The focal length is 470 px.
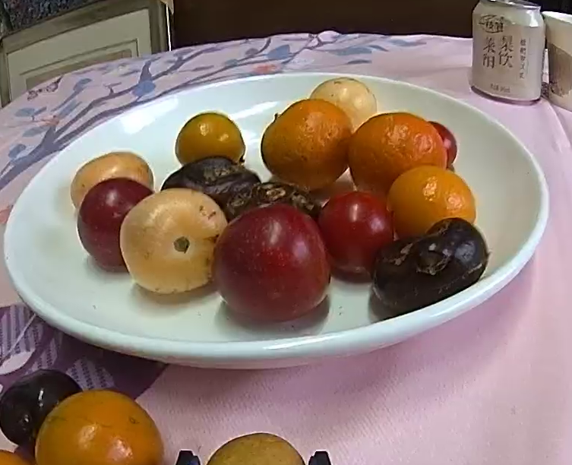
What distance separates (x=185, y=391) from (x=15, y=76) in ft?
4.80

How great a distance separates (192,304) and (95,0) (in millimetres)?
1411

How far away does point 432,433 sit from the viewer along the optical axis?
0.426 ft

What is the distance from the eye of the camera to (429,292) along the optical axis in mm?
136

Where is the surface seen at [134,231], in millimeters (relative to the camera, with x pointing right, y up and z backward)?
(-56, 2, -168)

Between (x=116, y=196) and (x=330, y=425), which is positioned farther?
(x=116, y=196)

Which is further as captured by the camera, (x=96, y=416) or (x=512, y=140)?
(x=512, y=140)

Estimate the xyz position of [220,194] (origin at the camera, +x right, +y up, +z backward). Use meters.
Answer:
(-0.028, 0.017, -0.205)

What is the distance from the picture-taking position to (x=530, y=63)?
13.45 inches

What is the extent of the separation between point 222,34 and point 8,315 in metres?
1.08

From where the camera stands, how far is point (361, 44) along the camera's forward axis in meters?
0.51

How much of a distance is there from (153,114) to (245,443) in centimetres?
24.6

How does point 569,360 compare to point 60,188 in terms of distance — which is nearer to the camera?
point 569,360

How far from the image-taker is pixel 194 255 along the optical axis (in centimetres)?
16.7

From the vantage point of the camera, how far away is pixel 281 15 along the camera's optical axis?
1.08 meters

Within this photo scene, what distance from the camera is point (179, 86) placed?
45.5 cm

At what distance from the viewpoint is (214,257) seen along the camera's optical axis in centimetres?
15.5
